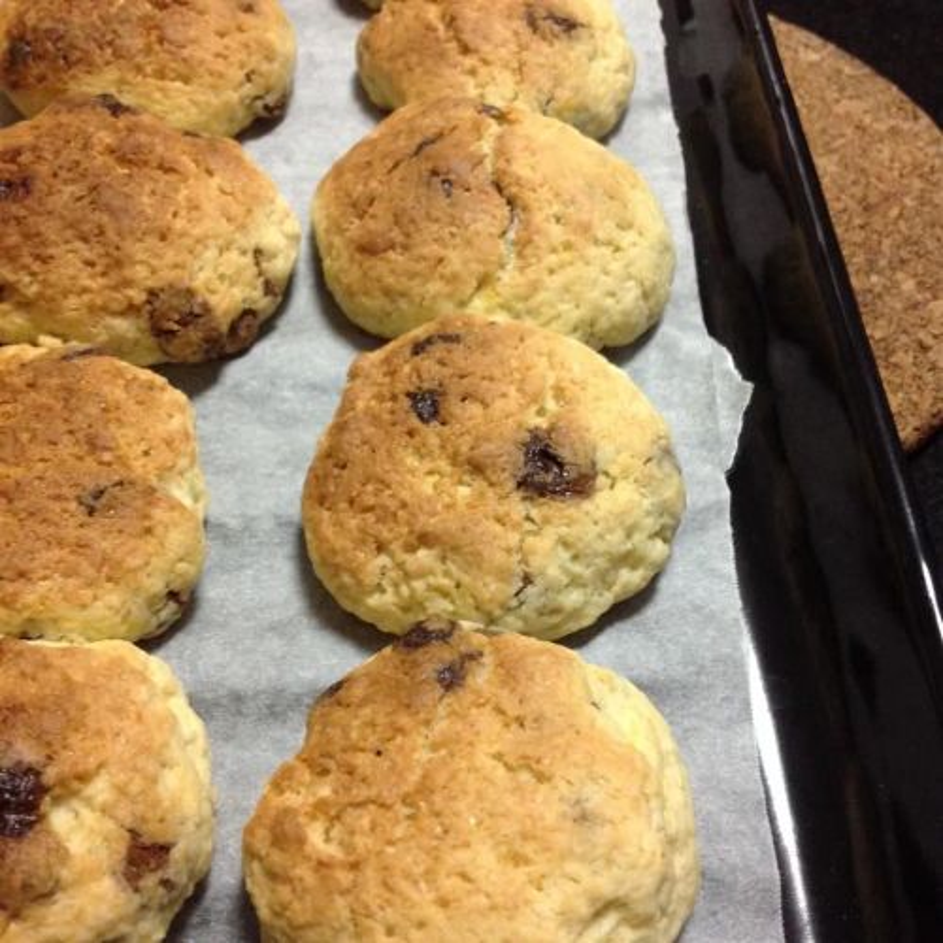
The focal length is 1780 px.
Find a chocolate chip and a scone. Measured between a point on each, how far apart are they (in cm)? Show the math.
Chocolate chip: pixel (183, 325), depth ≈ 37.1 cm
Scone: pixel (491, 481), depth ≈ 34.1 cm
Gap across the image ≈ 7.1 cm
Depth gap = 37.1 - 34.1 = 3.0 cm
Total distance = √(gap across the image² + depth gap²) = √(7.1² + 3.0²) = 7.7 cm
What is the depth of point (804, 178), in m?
0.40
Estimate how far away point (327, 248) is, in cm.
38.7
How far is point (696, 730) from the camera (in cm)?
33.7
